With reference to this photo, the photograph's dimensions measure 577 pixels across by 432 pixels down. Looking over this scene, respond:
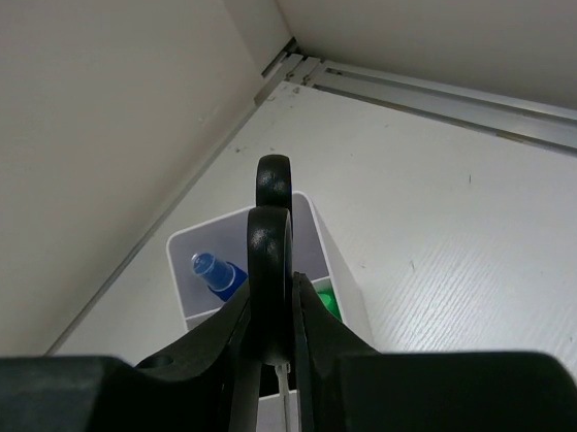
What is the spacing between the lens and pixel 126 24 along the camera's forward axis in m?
0.38

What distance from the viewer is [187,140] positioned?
0.48 m

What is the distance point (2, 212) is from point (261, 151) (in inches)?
10.03

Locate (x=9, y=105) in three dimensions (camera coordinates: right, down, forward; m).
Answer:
(-0.227, -0.090, 0.335)

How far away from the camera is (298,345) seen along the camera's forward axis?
8.3 cm

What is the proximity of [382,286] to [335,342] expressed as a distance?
25.5 cm

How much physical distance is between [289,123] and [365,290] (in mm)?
225

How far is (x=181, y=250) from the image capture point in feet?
0.83

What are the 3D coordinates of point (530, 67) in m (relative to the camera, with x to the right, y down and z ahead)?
(0.221, -0.136, 0.371)

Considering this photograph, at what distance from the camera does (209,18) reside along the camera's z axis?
44.1 centimetres

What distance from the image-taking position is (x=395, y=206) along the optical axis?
14.23 inches

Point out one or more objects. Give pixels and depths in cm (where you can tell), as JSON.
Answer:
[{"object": "blue-capped pen", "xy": [216, 271], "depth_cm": 23.6}, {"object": "white bin", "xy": [349, 280]}, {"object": "scissors", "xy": [269, 223], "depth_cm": 10.4}, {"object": "metal rail", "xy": [457, 92], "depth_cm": 40.9}, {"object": "silver blade", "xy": [286, 419]}, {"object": "green highlighter", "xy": [324, 301]}]

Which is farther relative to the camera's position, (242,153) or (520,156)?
(242,153)

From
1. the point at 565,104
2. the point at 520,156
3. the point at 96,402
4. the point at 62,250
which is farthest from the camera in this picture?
the point at 62,250

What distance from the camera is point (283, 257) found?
0.10 m

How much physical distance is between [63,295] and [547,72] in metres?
0.52

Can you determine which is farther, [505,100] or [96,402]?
[505,100]

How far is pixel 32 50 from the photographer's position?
1.093 ft
